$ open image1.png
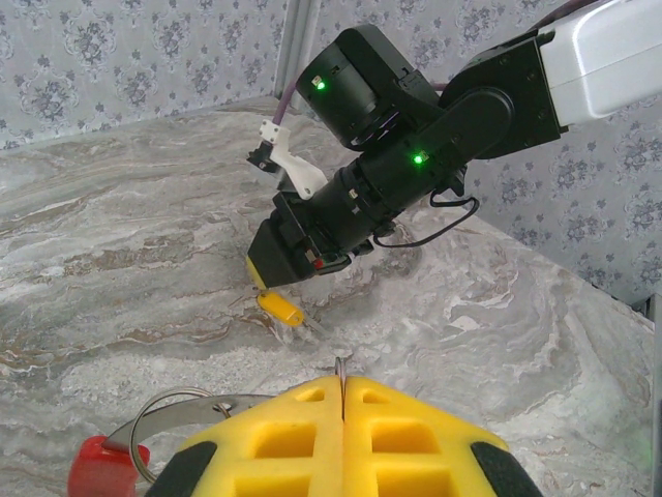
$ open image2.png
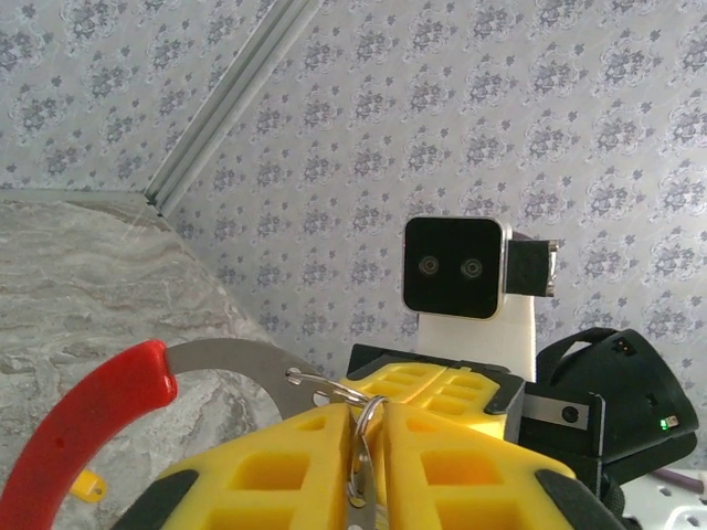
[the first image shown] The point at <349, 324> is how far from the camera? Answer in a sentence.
The depth is 39.7 centimetres.
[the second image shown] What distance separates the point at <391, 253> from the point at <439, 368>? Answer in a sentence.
It's about 53.7 centimetres.
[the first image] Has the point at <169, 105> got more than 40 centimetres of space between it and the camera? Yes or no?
yes
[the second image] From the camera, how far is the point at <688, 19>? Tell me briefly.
Approximately 53.8 centimetres.
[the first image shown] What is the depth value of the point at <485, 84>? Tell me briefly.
24.3 centimetres or so.
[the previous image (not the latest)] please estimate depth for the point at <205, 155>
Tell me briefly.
55.3 centimetres or so.
